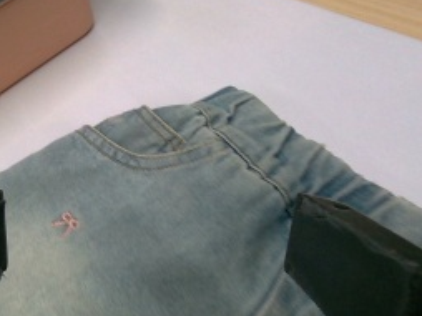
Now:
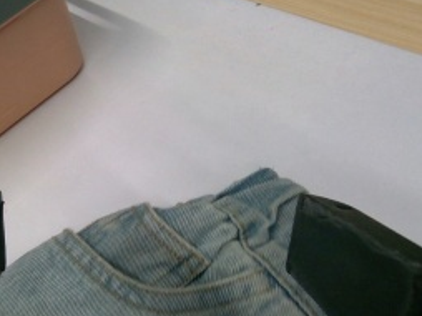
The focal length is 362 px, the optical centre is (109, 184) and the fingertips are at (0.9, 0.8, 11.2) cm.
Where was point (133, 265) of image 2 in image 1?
[133, 146]
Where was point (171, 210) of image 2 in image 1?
[161, 108]
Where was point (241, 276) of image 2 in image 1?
[206, 142]
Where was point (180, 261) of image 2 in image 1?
[166, 142]
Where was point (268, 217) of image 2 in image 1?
[228, 111]
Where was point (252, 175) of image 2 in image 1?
[220, 90]
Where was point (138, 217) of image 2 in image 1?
[137, 113]
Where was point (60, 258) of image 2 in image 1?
[80, 141]
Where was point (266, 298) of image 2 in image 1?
[221, 154]
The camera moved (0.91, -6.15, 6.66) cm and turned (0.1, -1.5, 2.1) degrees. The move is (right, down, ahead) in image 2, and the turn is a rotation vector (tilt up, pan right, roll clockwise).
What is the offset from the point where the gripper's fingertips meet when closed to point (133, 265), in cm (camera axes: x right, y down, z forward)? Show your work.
Same point in image 1: (133, 146)
Lens distortion: small
Without the rotation = (133, 146) rotated by (-0.1, 1.5, -2.1) degrees = (141, 146)
Parallax in y = 146 - 265 = -119 px
Pixels from centre = 146 - 184 = -38 px
Depth = (focal length * move down - pixels from centre * move ahead) / parallax = (362 * (-6.15) - (-38) * 6.66) / (-119) = (-2226.3 - (-253.08)) / (-119) = -1973.22 / (-119) = 16.6 cm
Right of the camera = (x - centre x) * depth / focal length = (133 - 109) * 16.6 / 362 = 1.1 cm
Down from the camera = (y - centre y) * depth / focal length = (265 - 184) * 16.6 / 362 = 3.7 cm
Offset = (right, down, depth) - fingertips = (1.1, 3.7, 16.6) - (0.9, 0.8, 11.2) = (0.2, 2.9, 5.4) cm
Between the fingers? no
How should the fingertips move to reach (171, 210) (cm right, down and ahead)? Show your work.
Same point in image 1: (161, 108)
Lens distortion: small
Without the rotation = (161, 108) rotated by (-0.1, 1.5, -2.1) degrees = (168, 106)
Parallax in y = 106 - 210 = -104 px
Pixels from centre = 106 - 184 = -78 px
Depth = (focal length * move down - pixels from centre * move ahead) / parallax = (362 * (-6.15) - (-78) * 6.66) / (-104) = (-2226.3 - (-519.48)) / (-104) = -1706.82 / (-104) = 16.4 cm
Right of the camera = (x - centre x) * depth / focal length = (171 - 109) * 16.4 / 362 = 2.8 cm
Down from the camera = (y - centre y) * depth / focal length = (210 - 184) * 16.4 / 362 = 1.2 cm
Offset = (right, down, depth) - fingertips = (2.8, 1.2, 16.4) - (0.9, 0.8, 11.2) = (1.9, 0.4, 5.2) cm
Between the fingers? no
